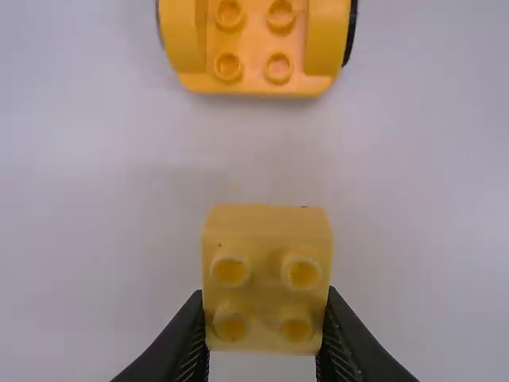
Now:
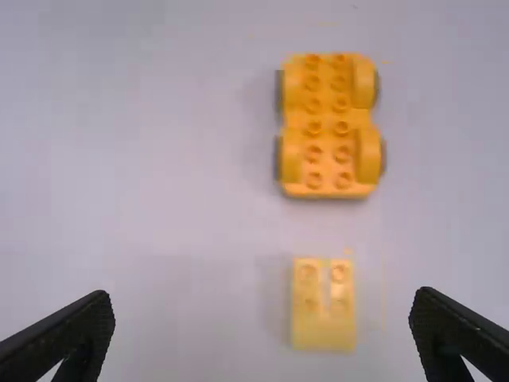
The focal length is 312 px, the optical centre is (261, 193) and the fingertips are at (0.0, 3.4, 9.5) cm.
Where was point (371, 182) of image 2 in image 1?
[326, 74]
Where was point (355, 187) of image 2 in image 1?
[299, 81]
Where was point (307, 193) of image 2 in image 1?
[217, 91]
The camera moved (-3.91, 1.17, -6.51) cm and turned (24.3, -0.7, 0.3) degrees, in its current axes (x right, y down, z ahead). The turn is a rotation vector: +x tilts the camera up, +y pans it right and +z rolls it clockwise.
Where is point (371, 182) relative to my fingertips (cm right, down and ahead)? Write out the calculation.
In image 1: (326, 74)
Lens distortion: small
Corrected for the turn = (326, 74) rotated by (-24.3, 0.7, -0.3) degrees = (325, 211)
Disparity in x = 325 - 371 = -46 px
Pixels from centre = 325 - 261 = 64 px
Depth = (focal length * move right - pixels from centre * move ahead) / disparity = (312 * (-3.91) - 64 * (-6.51)) / (-46) = (-1219.92 - (-416.64)) / (-46) = -803.28 / (-46) = 17.5 cm
Right of the camera = (x - centre x) * depth / focal length = (371 - 261) * 17.5 / 312 = 6.2 cm
Down from the camera = (y - centre y) * depth / focal length = (182 - 193) * 17.5 / 312 = -0.6 cm
From the fingertips = (right, down, depth) - fingertips = (6.2, -0.6, 17.5) - (0.0, 3.4, 9.5) = (6.2, -4.0, 8.0) cm
Between the fingers? no
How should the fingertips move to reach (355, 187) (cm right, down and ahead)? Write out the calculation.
In image 1: (299, 81)
Lens distortion: small
Corrected for the turn = (299, 81) rotated by (-24.3, 0.7, -0.3) degrees = (300, 218)
Disparity in x = 300 - 355 = -55 px
Pixels from centre = 300 - 261 = 39 px
Depth = (focal length * move right - pixels from centre * move ahead) / disparity = (312 * (-3.91) - 39 * (-6.51)) / (-55) = (-1219.92 - (-253.89)) / (-55) = -966.03 / (-55) = 17.6 cm
Right of the camera = (x - centre x) * depth / focal length = (355 - 261) * 17.6 / 312 = 5.3 cm
Down from the camera = (y - centre y) * depth / focal length = (187 - 193) * 17.6 / 312 = -0.3 cm
From the fingertips = (right, down, depth) - fingertips = (5.3, -0.3, 17.6) - (0.0, 3.4, 9.5) = (5.3, -3.7, 8.1) cm
Between the fingers? no
